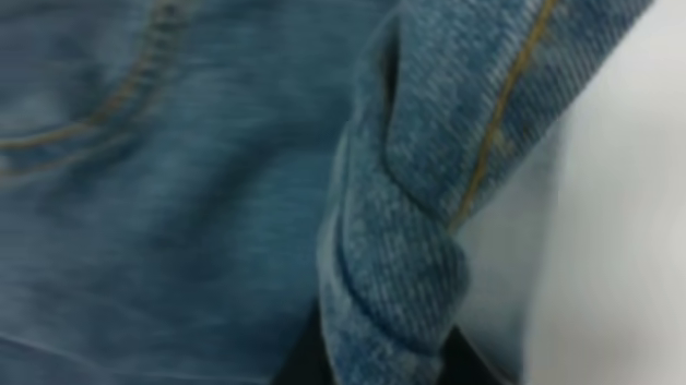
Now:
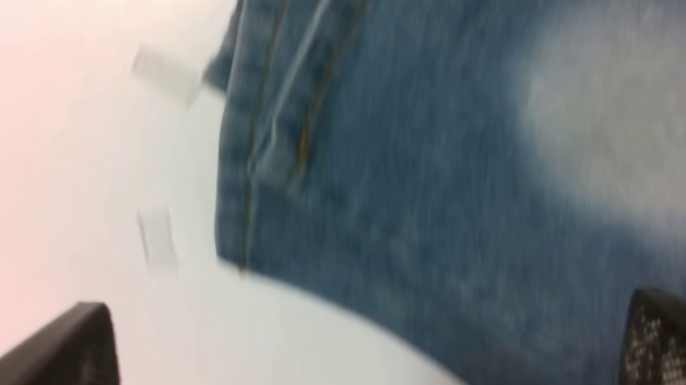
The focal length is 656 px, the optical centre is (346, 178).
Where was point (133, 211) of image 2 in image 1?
out of view
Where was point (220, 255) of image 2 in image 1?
out of view
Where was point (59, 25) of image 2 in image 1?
out of view
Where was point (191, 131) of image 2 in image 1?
out of view
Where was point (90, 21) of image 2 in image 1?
out of view
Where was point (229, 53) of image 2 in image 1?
out of view
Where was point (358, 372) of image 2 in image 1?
out of view
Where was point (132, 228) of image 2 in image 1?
out of view
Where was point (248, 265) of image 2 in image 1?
out of view
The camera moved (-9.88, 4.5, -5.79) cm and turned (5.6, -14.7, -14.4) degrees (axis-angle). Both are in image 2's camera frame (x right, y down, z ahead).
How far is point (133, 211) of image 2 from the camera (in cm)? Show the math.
Match in image 1: out of view, so can't triangulate
Depth ~ 31.0 cm
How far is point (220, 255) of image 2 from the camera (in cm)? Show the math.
Match in image 1: out of view, so can't triangulate
Depth ~ 31.1 cm
